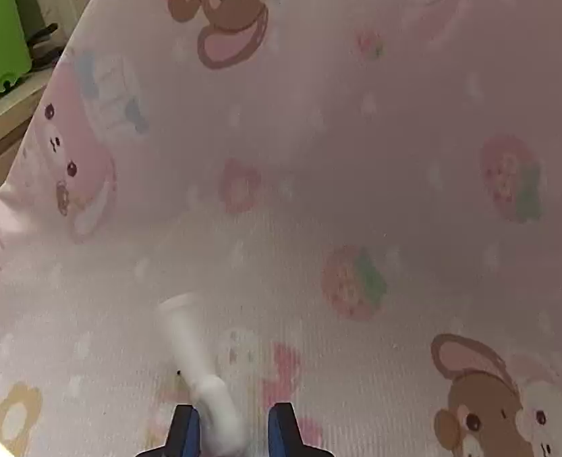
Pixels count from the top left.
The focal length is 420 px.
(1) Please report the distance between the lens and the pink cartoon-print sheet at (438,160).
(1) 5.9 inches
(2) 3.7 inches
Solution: 1
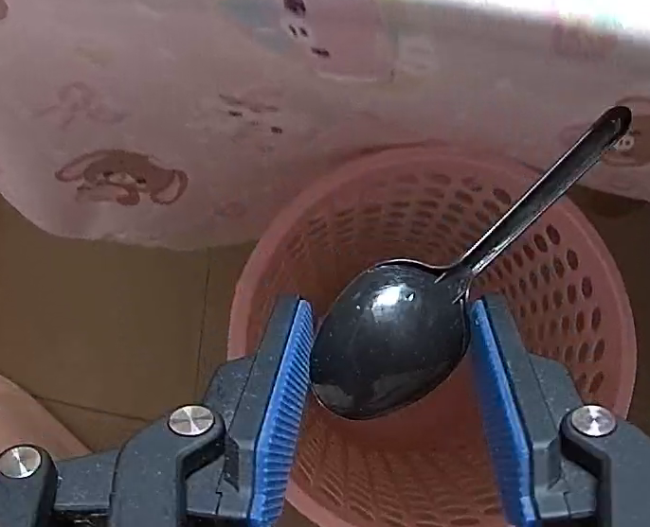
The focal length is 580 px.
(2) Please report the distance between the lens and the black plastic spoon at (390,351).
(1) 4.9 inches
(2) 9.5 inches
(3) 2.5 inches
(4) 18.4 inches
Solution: 1
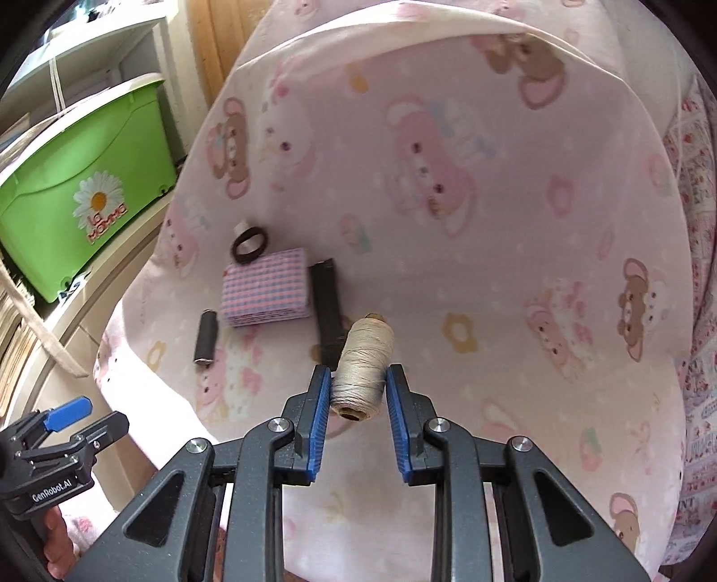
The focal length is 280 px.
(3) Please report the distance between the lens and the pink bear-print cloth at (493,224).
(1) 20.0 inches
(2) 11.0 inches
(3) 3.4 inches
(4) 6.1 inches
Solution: 4
